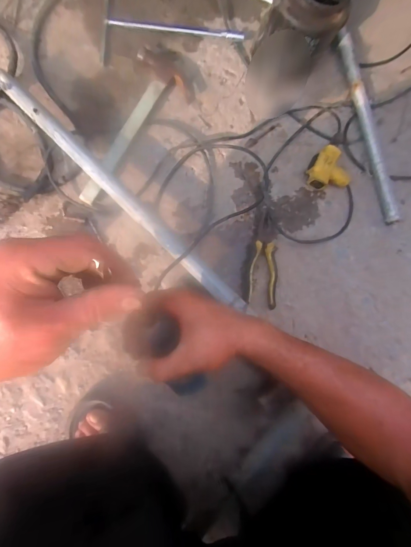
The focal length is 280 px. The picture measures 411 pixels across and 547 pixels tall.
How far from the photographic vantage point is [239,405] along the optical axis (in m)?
0.597

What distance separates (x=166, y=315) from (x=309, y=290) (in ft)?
1.362

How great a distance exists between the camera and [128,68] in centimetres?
57.9

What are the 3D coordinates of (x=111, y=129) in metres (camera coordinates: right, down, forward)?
(-0.187, -0.287, 0.562)

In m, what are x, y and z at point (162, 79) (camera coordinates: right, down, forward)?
(-0.086, -0.388, 0.565)

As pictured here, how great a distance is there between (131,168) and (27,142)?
20.6 centimetres

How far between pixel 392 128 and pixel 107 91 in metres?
0.646

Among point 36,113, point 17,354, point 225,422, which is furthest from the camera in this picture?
point 225,422

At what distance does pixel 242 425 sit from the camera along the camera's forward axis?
59.0 cm

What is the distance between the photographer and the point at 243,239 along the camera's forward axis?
0.582 m

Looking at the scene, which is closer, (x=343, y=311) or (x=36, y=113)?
(x=36, y=113)

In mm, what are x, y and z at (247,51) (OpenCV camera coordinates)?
(93, -491, 624)

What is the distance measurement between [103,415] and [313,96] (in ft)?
2.634

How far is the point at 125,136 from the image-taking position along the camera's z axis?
547 millimetres

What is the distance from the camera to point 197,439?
559 mm

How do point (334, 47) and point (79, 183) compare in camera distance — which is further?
point (334, 47)

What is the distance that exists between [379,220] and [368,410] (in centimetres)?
50.0

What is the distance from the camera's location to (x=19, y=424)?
1.709ft

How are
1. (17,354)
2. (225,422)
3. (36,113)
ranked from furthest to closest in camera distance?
(225,422), (36,113), (17,354)

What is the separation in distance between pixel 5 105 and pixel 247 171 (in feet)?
1.581

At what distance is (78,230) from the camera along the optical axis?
1.780 ft

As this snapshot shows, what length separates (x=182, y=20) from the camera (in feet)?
1.995

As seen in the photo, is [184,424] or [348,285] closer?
[184,424]
